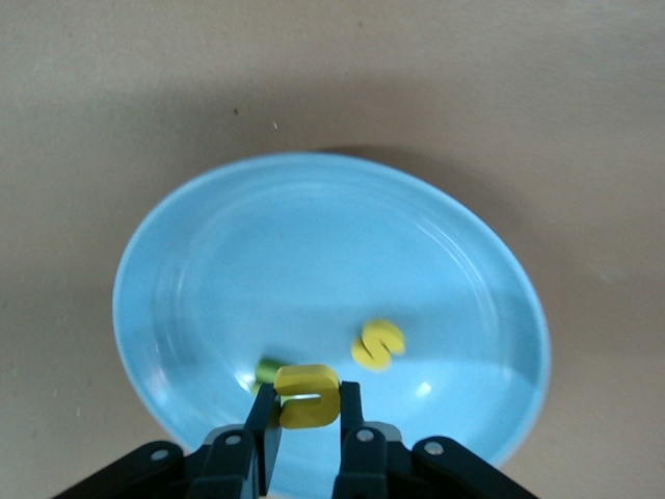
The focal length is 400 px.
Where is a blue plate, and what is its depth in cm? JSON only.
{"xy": [268, 259], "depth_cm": 18.6}
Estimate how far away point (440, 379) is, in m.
0.200
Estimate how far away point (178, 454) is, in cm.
10.9
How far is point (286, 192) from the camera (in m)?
0.165
